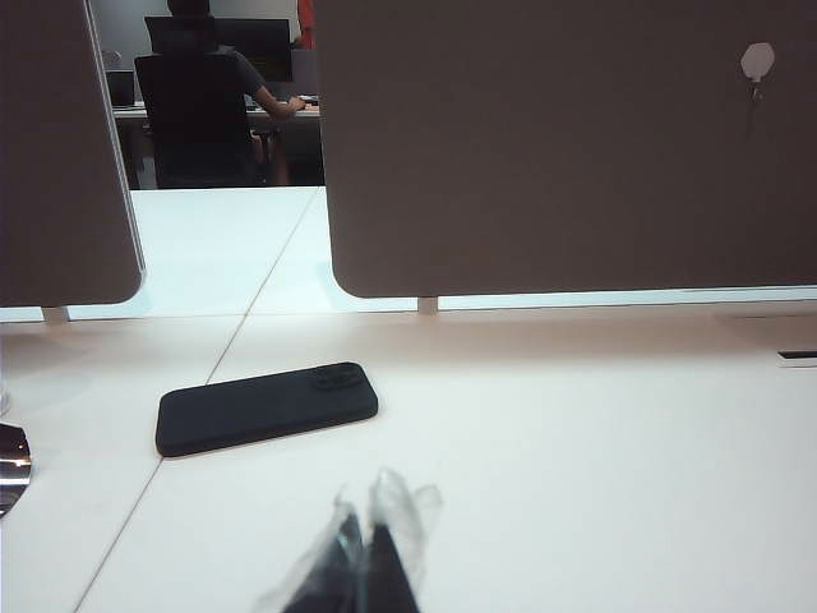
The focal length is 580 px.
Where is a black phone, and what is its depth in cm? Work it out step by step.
Location: (217, 415)
Edge pixels: (158, 426), (371, 388)
Span in pixels = √((371 - 158)² + (426 - 388)²) = 216 px
True span ≈ 15.9 cm
Distance = focal length · true span / span in pixels = 580 · 15.9 / 216 = 42.7 cm
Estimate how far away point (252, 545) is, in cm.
33.2
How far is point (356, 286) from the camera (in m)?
0.607
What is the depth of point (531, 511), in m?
0.353
